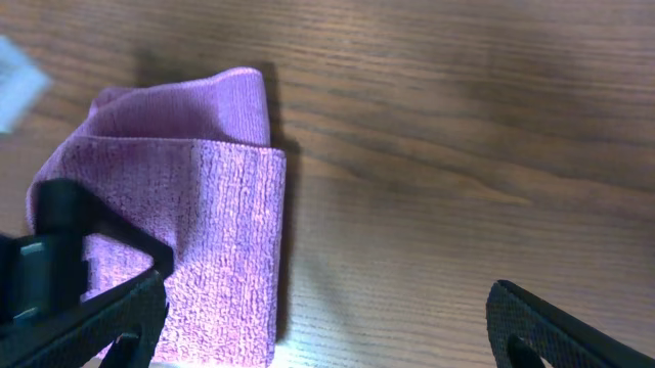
To point the jaws dead-on at the purple cloth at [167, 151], how much should they move horizontally and vertically in the end effector's frame (centimeters)? Answer in a sentence. Answer: Shift it 9.4cm to the left and 0.6cm up.
how far in front of the tool tip is the purple cloth, along the approach
Measure in centimeters. Tell me briefly. Answer: Around 11.3cm forward.
